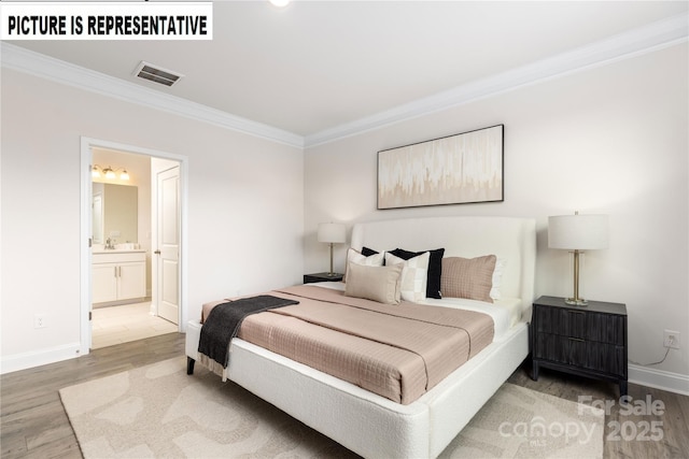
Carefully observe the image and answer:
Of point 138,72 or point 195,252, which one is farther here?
point 195,252

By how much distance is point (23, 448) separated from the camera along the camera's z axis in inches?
68.4

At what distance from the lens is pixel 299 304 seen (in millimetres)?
2549

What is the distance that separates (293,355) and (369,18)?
7.51 ft

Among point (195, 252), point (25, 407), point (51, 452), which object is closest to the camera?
point (51, 452)

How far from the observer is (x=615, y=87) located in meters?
2.59

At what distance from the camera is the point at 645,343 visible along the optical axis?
97.2 inches

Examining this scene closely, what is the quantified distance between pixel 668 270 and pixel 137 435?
11.9ft

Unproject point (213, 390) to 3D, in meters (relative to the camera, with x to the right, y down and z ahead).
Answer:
(-0.94, 1.16, 2.37)

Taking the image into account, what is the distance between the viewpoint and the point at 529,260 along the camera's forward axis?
2.87 m

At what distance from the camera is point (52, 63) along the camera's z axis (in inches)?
113

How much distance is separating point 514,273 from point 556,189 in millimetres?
805

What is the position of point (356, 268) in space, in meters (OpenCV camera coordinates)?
(0.11, 0.34, 2.90)

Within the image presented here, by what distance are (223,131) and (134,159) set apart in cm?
286

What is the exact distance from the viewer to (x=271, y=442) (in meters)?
1.79

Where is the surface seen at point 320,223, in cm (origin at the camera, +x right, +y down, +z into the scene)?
(-35, -9, 477)

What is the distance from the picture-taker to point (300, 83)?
3303 mm

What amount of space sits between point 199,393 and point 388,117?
3.39 metres

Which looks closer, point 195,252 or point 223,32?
point 223,32

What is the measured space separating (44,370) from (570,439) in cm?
382

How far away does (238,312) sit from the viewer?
2.36 meters

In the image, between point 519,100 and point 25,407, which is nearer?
point 25,407

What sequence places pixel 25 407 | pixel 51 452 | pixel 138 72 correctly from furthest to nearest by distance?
pixel 138 72
pixel 25 407
pixel 51 452
